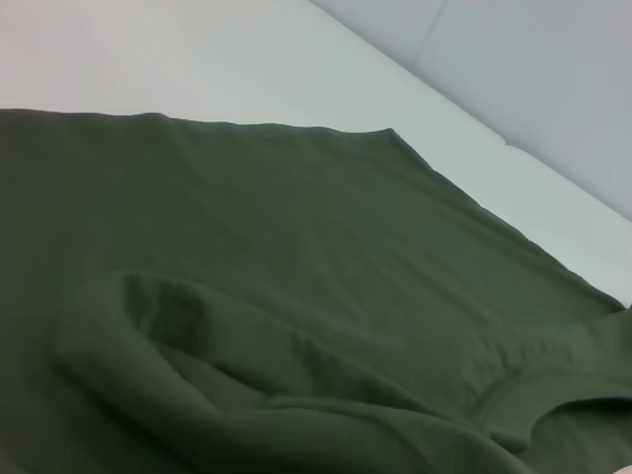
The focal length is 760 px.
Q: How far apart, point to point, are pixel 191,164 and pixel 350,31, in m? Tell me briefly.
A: That's roughly 0.678 m.
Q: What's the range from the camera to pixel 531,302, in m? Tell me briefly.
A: The camera is 0.539 m from pixel 531,302.
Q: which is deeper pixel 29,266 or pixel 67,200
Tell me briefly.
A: Pixel 67,200 is more distant.
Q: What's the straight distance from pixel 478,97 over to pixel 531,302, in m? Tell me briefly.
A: They're about 0.537 m apart.
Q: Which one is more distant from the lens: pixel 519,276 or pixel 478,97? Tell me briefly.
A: Pixel 478,97 is deeper.
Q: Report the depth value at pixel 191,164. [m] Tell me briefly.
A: The camera is 0.506 m from pixel 191,164.
